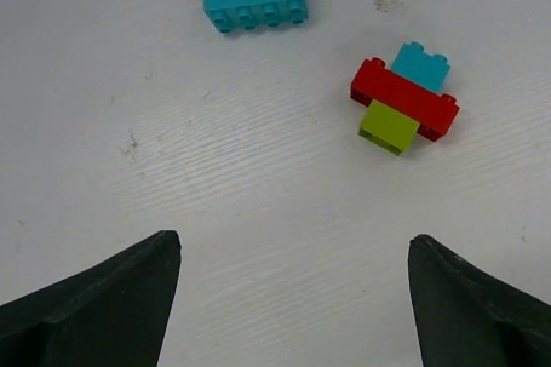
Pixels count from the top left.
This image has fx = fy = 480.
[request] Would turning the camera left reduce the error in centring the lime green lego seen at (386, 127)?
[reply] no
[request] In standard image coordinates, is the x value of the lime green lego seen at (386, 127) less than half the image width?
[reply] no
